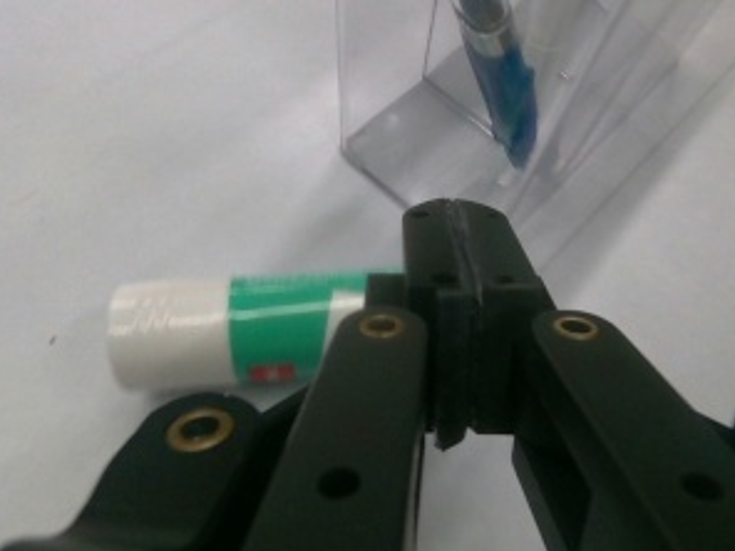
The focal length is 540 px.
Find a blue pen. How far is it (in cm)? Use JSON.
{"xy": [500, 83], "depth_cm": 12.9}
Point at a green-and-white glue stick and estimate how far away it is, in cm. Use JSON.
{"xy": [239, 331], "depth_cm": 11.8}
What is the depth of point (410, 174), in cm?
16.7
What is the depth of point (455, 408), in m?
0.09
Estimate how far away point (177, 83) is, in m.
0.17
